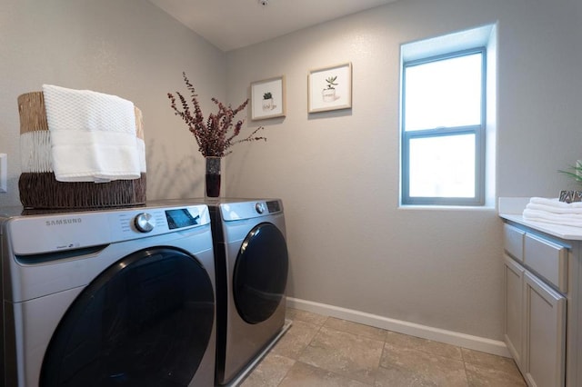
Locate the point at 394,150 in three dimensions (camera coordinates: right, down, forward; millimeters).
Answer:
(707, -296, 1658)

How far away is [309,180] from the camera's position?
1919 mm

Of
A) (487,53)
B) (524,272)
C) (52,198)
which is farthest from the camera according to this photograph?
(487,53)

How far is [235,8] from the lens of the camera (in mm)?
1686

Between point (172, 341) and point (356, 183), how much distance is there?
1.41 m

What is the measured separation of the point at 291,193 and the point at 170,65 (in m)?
1.30

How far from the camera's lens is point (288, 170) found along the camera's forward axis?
1.99 m

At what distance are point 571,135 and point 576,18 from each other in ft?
2.06

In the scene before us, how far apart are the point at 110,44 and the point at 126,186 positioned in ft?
3.46

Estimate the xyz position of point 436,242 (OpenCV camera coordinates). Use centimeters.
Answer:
(94, 32, 157)

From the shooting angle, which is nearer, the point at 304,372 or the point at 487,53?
the point at 304,372

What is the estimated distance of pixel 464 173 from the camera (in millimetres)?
1716

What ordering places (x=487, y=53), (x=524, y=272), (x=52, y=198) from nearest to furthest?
(x=52, y=198), (x=524, y=272), (x=487, y=53)

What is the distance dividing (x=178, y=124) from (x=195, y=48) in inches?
26.0

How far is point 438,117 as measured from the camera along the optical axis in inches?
70.3

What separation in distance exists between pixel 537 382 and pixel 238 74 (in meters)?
2.67

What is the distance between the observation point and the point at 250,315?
1.28 m

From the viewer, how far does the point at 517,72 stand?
54.7 inches

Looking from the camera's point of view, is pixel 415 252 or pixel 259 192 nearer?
pixel 415 252

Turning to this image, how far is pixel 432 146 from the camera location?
1.80 metres

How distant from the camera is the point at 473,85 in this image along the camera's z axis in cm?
171

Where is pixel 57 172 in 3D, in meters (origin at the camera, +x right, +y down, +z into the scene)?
(-0.75, -0.07, 0.78)

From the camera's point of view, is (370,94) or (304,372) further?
(370,94)
